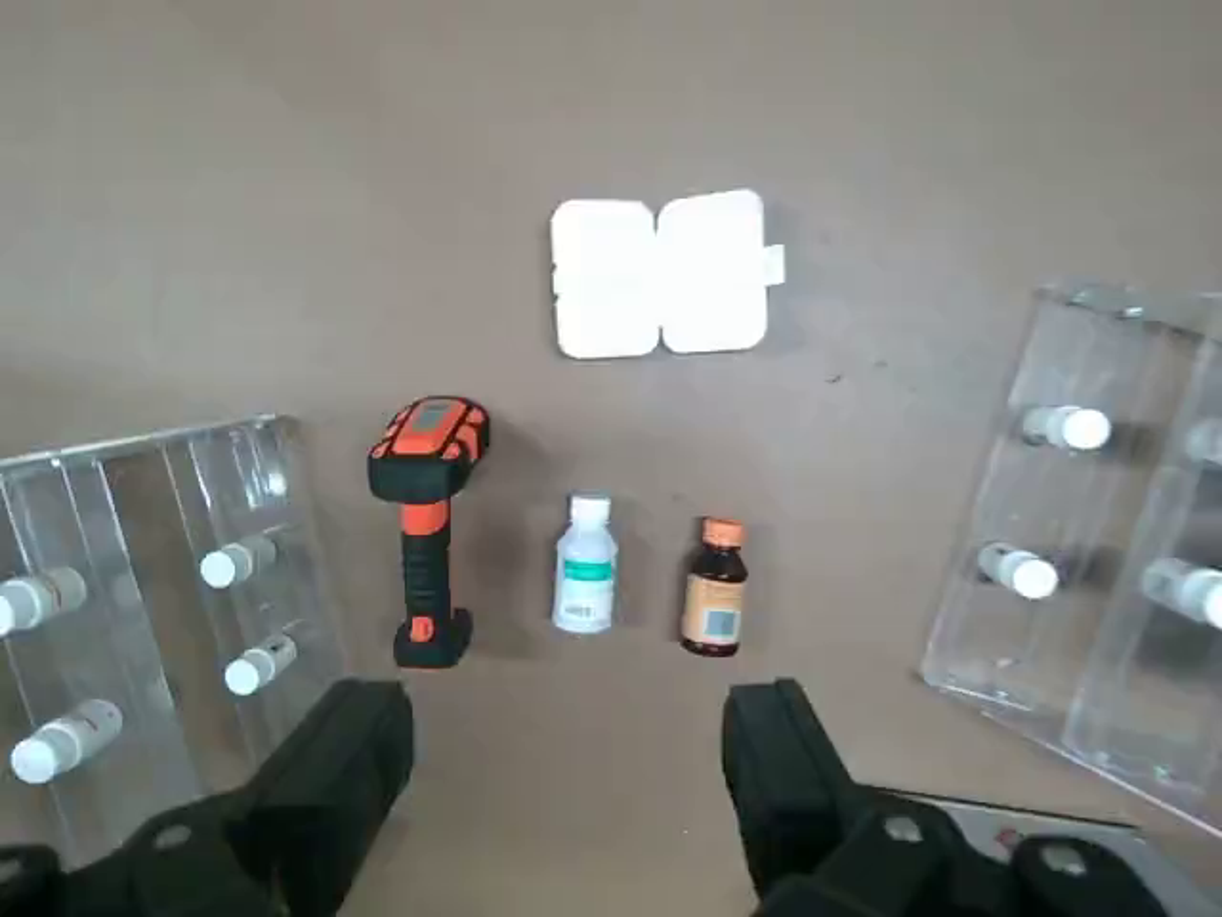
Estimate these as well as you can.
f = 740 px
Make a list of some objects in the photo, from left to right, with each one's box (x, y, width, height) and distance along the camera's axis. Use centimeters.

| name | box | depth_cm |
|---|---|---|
| small white-capped vial | [0, 567, 88, 69] | 46.6 |
| clear acrylic rack | [0, 415, 346, 450] | 60.4 |
| small white-capped vial | [10, 699, 114, 86] | 47.2 |
| small white-capped vial | [199, 535, 78, 53] | 53.8 |
| small white-capped vial | [225, 634, 73, 63] | 55.0 |
| orange black power drill | [369, 395, 122, 274] | 46.9 |
| white plastic bottle | [552, 495, 67, 139] | 53.8 |
| brown bottle | [680, 518, 68, 139] | 53.7 |
| clear acrylic rack | [922, 285, 300, 550] | 55.9 |
| small white-capped vial | [978, 543, 82, 57] | 51.2 |
| small white-capped vial | [1022, 405, 89, 46] | 50.2 |

